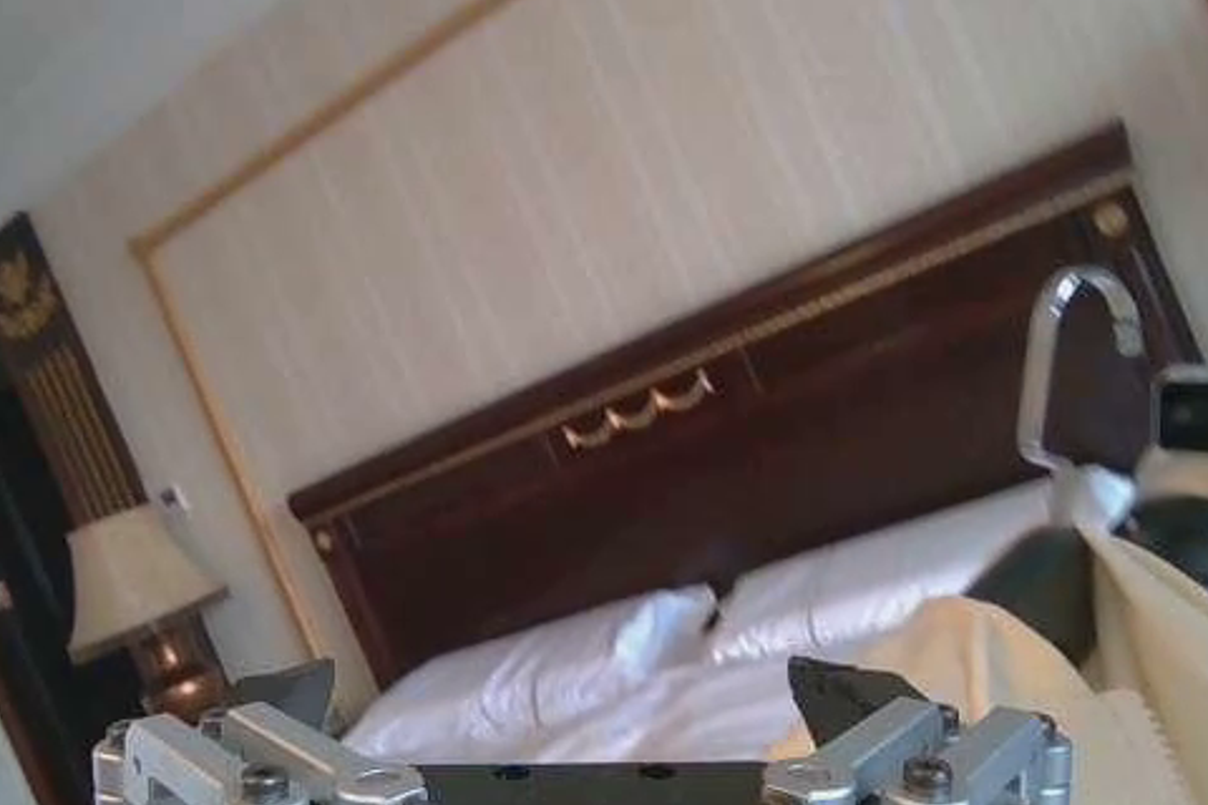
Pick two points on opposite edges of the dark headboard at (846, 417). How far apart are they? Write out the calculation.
Real span ≈ 188.8 cm
Edges: (359, 637), (1166, 274)
Apparent span = √((1166 - 359)² + (637 - 274)²) = 885 px
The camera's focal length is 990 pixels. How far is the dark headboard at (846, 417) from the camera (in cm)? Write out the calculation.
Depth = focal length × real span / apparent span = 990 × 188.8 / 885 = 211.2 cm
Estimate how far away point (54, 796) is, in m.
3.438
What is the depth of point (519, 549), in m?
2.280
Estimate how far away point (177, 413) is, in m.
2.765
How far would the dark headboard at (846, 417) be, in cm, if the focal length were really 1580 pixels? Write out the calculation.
Depth = focal length × real span / apparent span = 1580 × 188.8 / 885 = 337.1 cm
